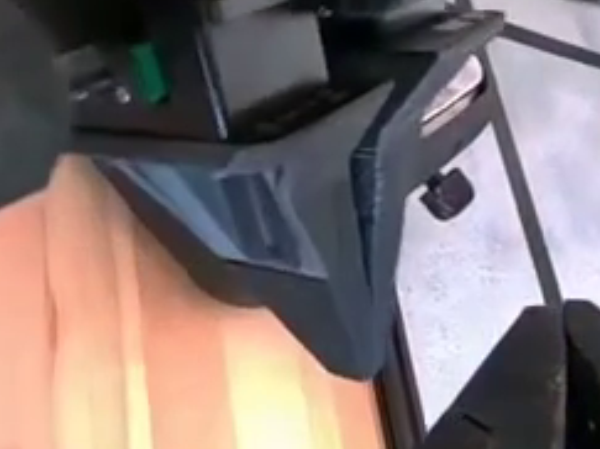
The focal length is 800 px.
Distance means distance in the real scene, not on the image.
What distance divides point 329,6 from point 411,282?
162.9cm

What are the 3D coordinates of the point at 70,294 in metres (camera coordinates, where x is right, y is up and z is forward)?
(-0.117, -0.037, 0.451)

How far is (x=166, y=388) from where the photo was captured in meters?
0.46

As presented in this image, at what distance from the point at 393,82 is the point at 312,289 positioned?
4.3 cm

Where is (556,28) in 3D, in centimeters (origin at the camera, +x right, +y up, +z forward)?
(87.4, 67.4, 261.6)

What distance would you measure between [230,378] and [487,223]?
158.0 centimetres

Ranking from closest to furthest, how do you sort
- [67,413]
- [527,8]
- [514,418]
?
[514,418] < [67,413] < [527,8]

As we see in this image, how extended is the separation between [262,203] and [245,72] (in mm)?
28

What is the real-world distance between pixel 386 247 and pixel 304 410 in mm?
340

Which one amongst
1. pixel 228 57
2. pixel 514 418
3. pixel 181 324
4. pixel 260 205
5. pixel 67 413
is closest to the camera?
pixel 514 418

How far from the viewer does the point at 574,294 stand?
202.5 cm

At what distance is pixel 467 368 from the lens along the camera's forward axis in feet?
5.64

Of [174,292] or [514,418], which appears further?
[174,292]

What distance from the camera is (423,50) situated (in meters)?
0.15

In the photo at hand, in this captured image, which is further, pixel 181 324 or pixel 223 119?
pixel 181 324

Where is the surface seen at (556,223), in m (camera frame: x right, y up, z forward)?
(0.707, 0.003, 2.121)

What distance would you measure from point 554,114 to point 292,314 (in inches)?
92.83

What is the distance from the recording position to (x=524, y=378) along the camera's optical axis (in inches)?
3.07

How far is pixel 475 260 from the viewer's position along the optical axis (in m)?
1.88

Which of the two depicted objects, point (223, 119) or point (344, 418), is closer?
point (223, 119)

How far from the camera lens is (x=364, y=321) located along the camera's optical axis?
16.8 cm

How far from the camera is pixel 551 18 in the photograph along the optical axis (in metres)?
2.63

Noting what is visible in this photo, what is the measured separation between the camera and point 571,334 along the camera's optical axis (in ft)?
0.29
